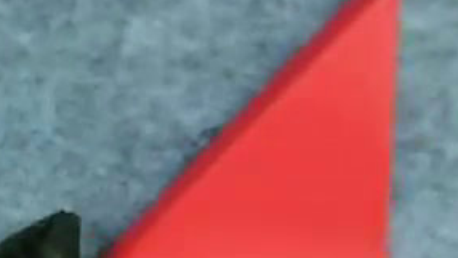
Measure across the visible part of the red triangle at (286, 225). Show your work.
Real size: about 4.0 cm
Opposite edges: (136, 220), (387, 229)
Size in the image = sqrt((387 - 136)^2 + (229 - 220)^2) = 251 px
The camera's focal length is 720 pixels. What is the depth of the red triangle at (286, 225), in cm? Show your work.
Distance = focal length * real size / size in the image = 720 * 4.0 / 251 = 11.5 cm
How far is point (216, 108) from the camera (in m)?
0.12
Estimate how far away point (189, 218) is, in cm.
11.4
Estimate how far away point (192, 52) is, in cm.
11.4
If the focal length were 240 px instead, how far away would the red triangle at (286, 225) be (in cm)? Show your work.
Distance = focal length * real size / size in the image = 240 * 4.0 / 251 = 3.8 cm
